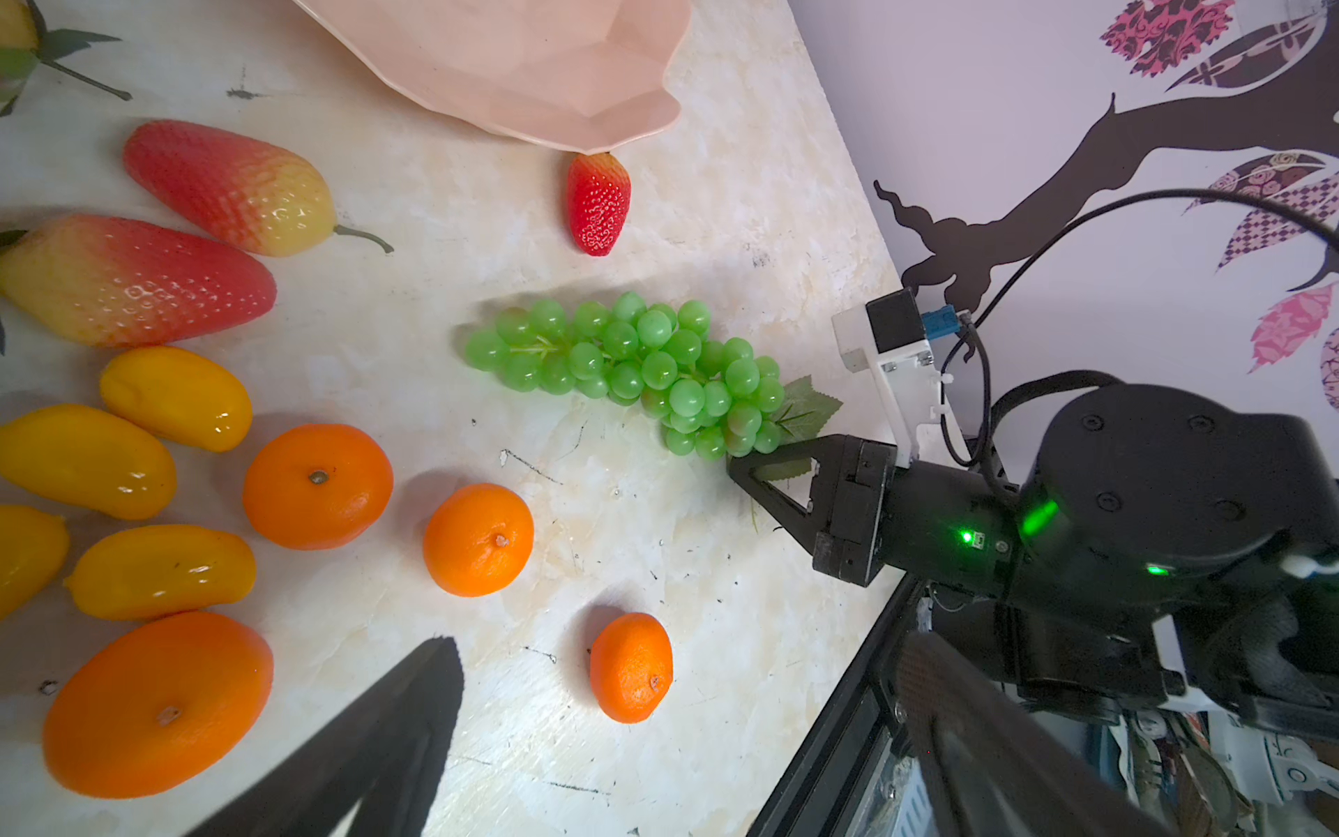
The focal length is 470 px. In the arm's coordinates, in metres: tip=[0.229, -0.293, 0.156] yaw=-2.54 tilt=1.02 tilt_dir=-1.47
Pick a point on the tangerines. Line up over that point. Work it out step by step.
Tangerines: pixel (478, 540)
Spot straight below the gripper: (470, 631)
Offset right in the image ≈ -0.011 m
Offset up in the image ≈ 0.032 m
Image right, in the arm's axes = (cos(yaw), sin(yaw)) = (cos(-2.54), sin(-2.54)) = (-0.824, -0.566)
Image up, in the arm's axes = (-sin(yaw), cos(yaw)) = (0.566, -0.824)
Move = offset right · image right + offset up · image up = -0.011 · (-0.824, -0.566) + 0.032 · (0.566, -0.824) = (0.027, -0.020) m
New position = tip + move = (0.229, -0.293) + (0.027, -0.020) = (0.256, -0.313) m
Length of the move = √(0.027² + (-0.020)²) = 0.034 m
Lined up before the move (within 0.02 m)? 0.034 ≥ 0.02, so no
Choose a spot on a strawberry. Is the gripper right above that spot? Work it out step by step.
Strawberry: pixel (597, 202)
Spot straight below the gripper: (470, 631)
Offset right in the image ≈ 0.031 m
Offset up in the image ≈ 0.211 m
Image right, in the arm's axes = (cos(yaw), sin(yaw)) = (cos(-2.54), sin(-2.54)) = (-0.824, -0.566)
Image up, in the arm's axes = (-sin(yaw), cos(yaw)) = (0.566, -0.824)
Move = offset right · image right + offset up · image up = 0.031 · (-0.824, -0.566) + 0.211 · (0.566, -0.824) = (0.094, -0.191) m
New position = tip + move = (0.229, -0.293) + (0.094, -0.191) = (0.323, -0.484) m
Length of the move = √(0.094² + (-0.191)²) = 0.213 m
Lined up (within 0.02 m)? 0.213 ≥ 0.02, so no
